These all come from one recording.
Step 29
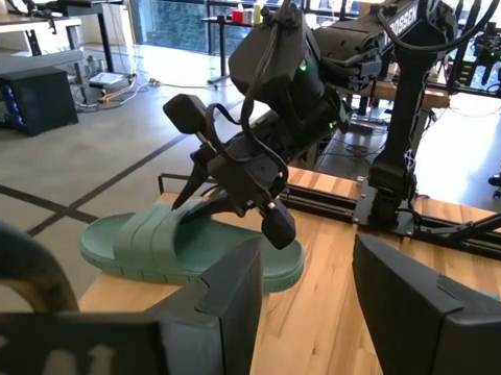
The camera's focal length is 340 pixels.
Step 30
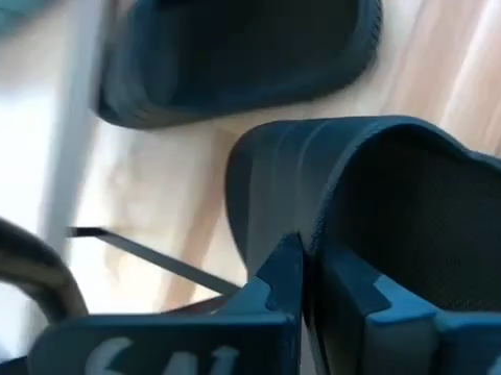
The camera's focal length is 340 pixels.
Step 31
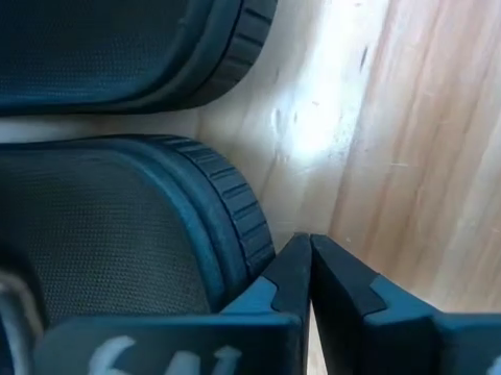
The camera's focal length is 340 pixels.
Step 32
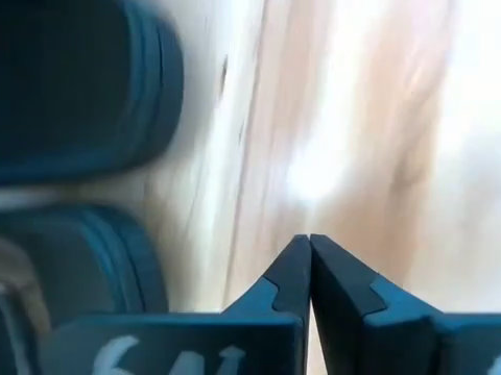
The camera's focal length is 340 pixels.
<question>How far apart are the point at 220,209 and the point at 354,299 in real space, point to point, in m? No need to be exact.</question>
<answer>0.1 metres</answer>
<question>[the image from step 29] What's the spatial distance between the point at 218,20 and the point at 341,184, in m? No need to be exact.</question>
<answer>4.5 metres</answer>
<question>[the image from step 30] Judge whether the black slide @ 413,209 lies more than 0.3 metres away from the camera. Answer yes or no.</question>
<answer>no</answer>
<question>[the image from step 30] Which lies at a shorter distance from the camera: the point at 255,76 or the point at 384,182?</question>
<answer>the point at 384,182</answer>
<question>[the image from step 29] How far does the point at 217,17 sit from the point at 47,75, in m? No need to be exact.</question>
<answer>2.5 metres</answer>
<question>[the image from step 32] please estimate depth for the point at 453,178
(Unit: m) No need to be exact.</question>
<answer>0.1 metres</answer>
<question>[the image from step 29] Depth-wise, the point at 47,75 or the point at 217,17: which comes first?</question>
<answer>the point at 47,75</answer>
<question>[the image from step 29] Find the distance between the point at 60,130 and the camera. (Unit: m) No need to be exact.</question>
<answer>3.4 metres</answer>
